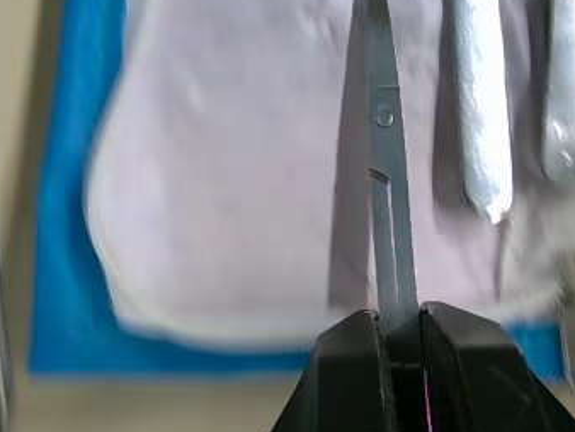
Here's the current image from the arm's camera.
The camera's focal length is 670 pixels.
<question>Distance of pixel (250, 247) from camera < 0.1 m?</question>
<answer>no</answer>
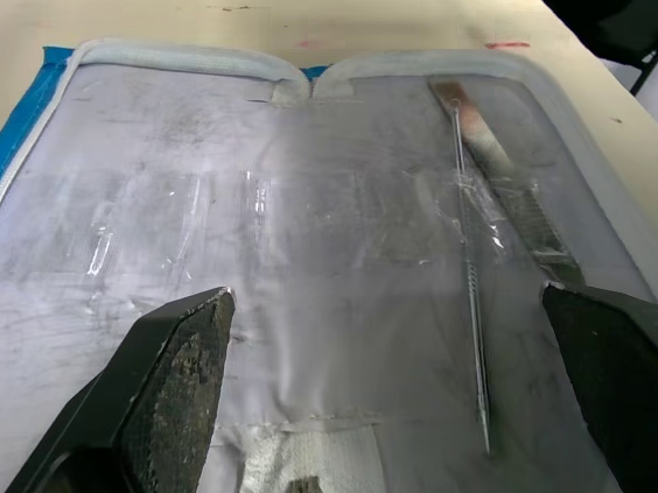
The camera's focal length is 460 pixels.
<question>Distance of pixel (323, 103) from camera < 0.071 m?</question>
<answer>no</answer>
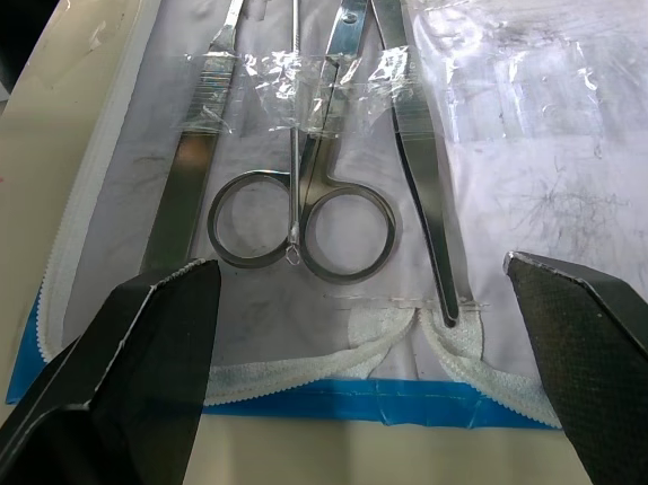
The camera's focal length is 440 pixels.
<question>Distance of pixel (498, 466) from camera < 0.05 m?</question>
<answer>no</answer>
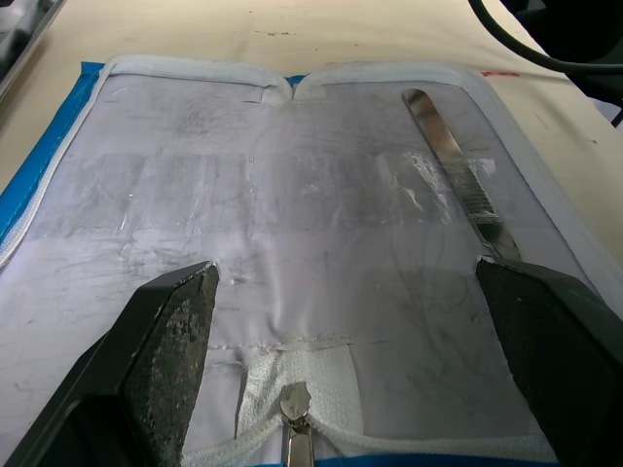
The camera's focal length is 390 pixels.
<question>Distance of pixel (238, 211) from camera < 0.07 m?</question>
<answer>no</answer>
